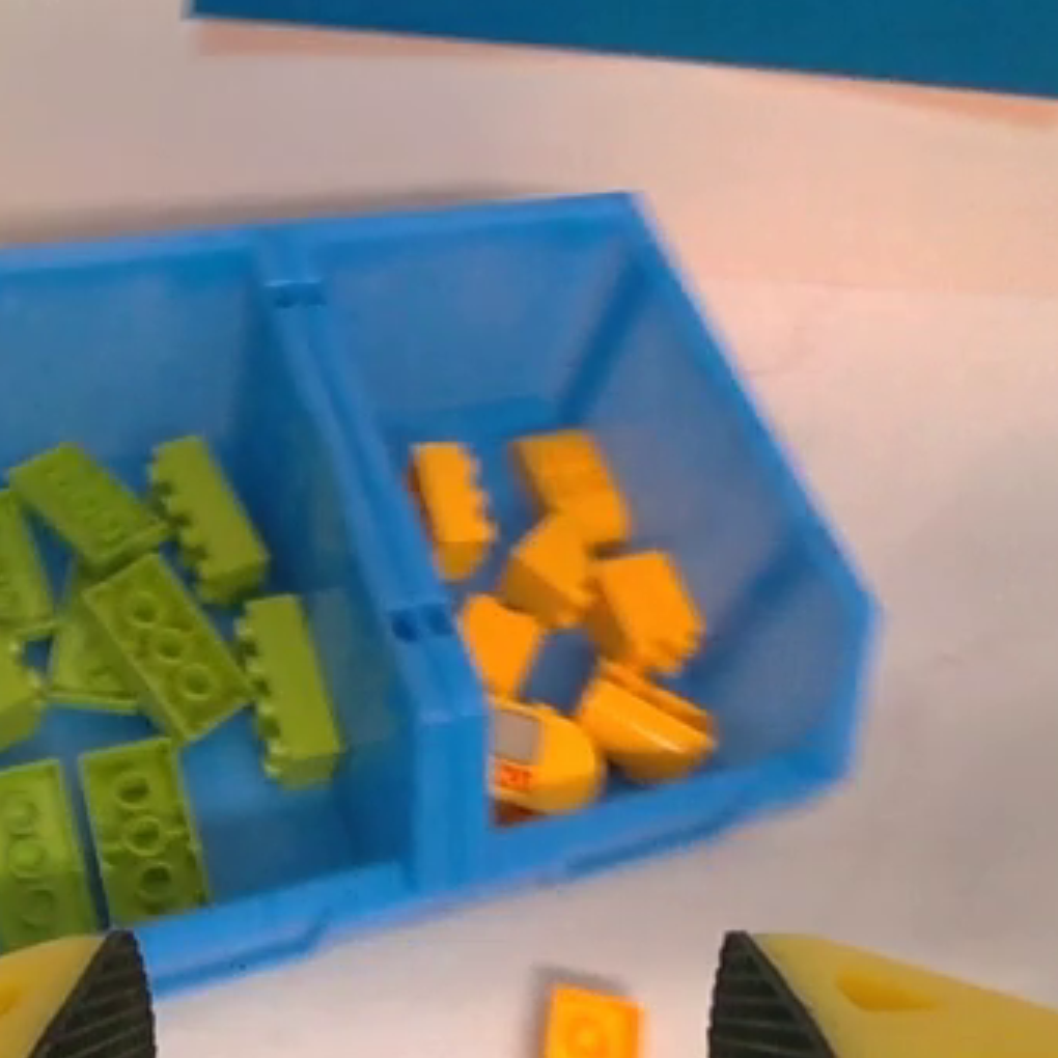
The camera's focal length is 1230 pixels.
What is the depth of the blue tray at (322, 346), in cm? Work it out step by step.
True size ~ 24.6 cm
Edge pixels: (322, 223), (399, 916)
Apparent size = sqrt((399 - 322)**2 + (916 - 223)**2) = 697 px
Depth = focal length * true size / apparent size = 1230 * 24.6 / 697 = 43.4 cm
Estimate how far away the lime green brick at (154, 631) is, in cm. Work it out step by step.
True size ~ 6.5 cm
Edge pixels: (115, 574), (217, 723)
Apparent size = sqrt((217 - 115)**2 + (723 - 574)**2) = 181 px
Depth = focal length * true size / apparent size = 1230 * 6.5 / 181 = 44.2 cm
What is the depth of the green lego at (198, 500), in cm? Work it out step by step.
True size ~ 6.8 cm
Edge pixels: (171, 444), (244, 595)
Apparent size = sqrt((244 - 171)**2 + (595 - 444)**2) = 168 px
Depth = focal length * true size / apparent size = 1230 * 6.8 / 168 = 49.8 cm
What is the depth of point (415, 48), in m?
0.511
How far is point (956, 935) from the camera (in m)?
0.466
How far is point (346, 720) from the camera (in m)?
0.416
